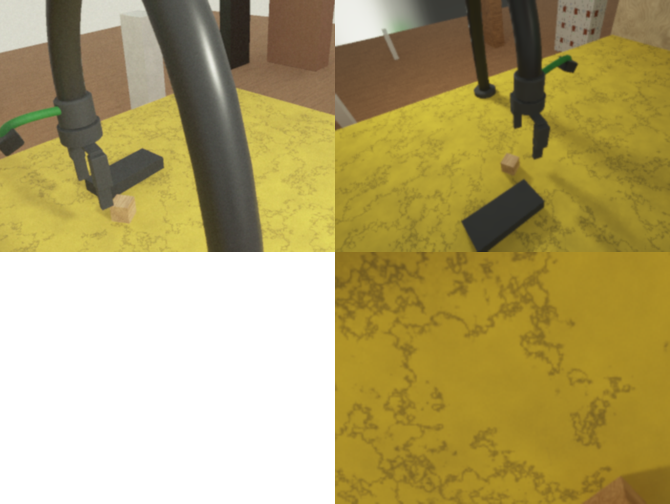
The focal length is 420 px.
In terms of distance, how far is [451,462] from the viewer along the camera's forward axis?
256mm

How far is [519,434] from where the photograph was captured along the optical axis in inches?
9.63

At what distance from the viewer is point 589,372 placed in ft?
0.747

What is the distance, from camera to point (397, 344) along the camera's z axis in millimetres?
238
